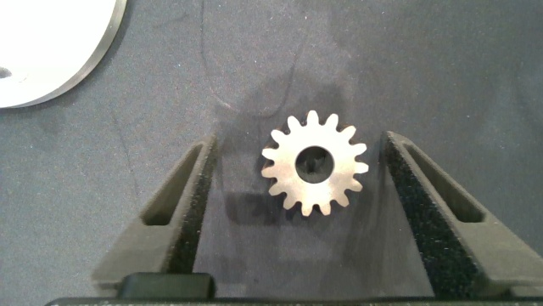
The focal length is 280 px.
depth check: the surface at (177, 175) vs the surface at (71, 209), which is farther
the surface at (71, 209)

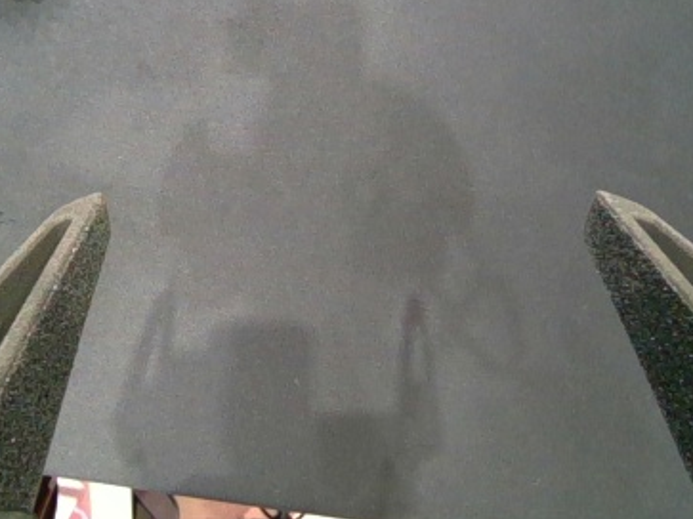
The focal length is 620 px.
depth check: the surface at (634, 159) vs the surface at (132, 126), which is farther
the surface at (634, 159)

